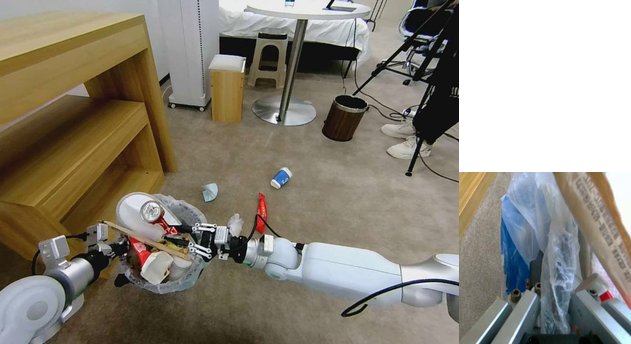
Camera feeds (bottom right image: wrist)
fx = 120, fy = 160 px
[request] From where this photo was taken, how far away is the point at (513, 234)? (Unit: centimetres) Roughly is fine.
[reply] around 17 centimetres
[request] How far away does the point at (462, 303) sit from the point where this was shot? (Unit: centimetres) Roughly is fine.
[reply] around 36 centimetres
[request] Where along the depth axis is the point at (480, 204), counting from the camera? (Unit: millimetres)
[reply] around 485 millimetres
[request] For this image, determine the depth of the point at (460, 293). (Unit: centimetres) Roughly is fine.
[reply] around 36 centimetres
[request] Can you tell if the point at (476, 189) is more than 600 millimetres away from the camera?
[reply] no
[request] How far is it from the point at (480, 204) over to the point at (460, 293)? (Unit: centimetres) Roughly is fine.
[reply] around 29 centimetres
